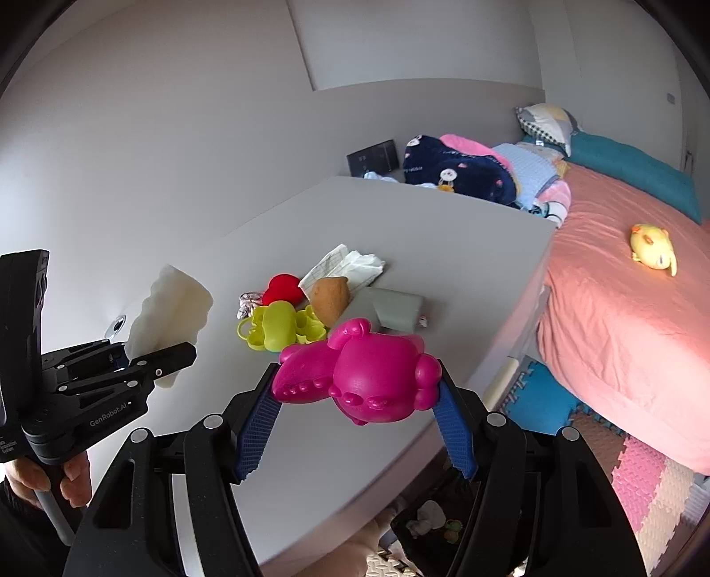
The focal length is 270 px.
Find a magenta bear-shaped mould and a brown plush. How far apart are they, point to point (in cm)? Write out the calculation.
Magenta bear-shaped mould: at (378, 377), depth: about 9.0 cm
Brown plush: at (329, 295), depth: about 21.9 cm
Difference in the image plane: about 4.1 cm
Depth difference = 21.9 - 9.0 = 12.9 cm
Distance = sqrt(difference in the image plane^2 + depth difference^2) = sqrt(4.1^2 + 12.9^2) = 13.5 cm
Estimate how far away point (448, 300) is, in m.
0.243
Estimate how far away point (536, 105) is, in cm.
115.1
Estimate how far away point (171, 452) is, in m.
0.061
